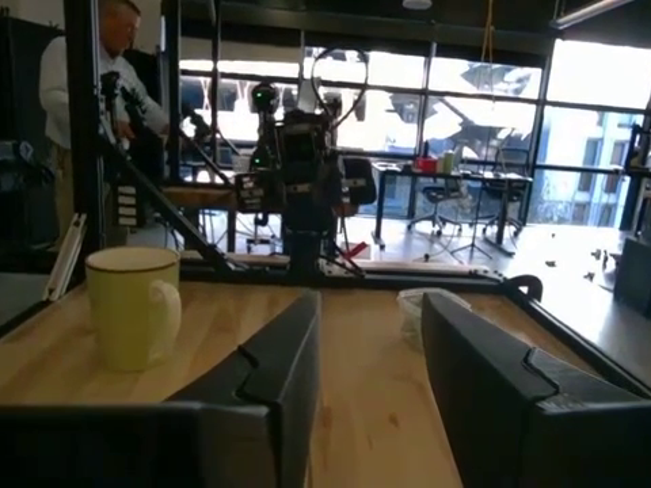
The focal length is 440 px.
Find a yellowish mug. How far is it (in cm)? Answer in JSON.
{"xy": [132, 273], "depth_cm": 43.8}
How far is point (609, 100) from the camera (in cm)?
448.3
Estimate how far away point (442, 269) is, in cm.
87.7
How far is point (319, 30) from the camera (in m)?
4.16
